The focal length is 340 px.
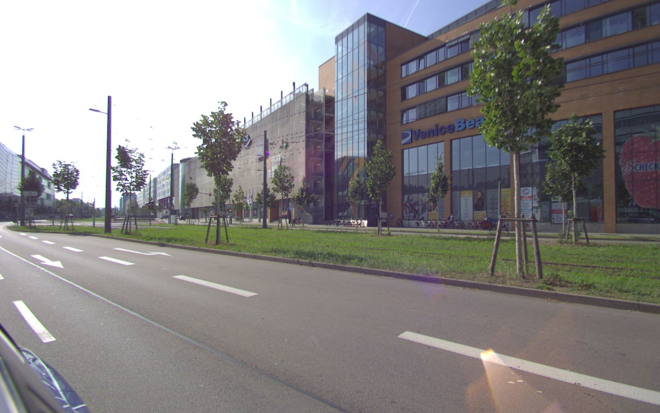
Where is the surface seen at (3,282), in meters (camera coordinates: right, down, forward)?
(-7.41, 1.67, 7.70)

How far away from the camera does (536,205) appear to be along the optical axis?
34654 mm

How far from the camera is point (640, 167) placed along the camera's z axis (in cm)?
2924

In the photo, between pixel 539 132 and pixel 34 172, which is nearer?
pixel 539 132

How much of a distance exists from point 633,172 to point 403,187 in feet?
77.3

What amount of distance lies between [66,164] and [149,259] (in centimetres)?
2549

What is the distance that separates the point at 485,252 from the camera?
1389 cm

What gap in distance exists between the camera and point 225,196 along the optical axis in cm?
3903

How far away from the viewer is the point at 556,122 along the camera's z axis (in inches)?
272

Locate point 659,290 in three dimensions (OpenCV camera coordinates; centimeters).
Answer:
(599, 147, 636)

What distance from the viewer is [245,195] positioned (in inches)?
3029

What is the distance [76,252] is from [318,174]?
4819 cm

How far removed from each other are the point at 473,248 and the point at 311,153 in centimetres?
4666

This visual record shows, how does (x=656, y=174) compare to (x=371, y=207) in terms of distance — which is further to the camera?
(x=371, y=207)

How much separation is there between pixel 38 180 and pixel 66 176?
409 inches

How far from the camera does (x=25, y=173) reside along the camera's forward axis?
43.1 meters

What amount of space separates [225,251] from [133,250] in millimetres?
5376

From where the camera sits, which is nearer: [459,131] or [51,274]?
[51,274]

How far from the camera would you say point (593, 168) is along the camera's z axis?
16.6m

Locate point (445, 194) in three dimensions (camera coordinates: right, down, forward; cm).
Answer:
(1124, -111, 3359)

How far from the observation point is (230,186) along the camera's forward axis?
39.3m

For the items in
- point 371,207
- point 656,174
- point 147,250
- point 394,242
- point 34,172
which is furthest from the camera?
point 371,207

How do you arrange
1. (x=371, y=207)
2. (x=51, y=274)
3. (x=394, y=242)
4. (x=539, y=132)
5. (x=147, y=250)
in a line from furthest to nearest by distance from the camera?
(x=371, y=207) > (x=394, y=242) > (x=147, y=250) > (x=51, y=274) > (x=539, y=132)
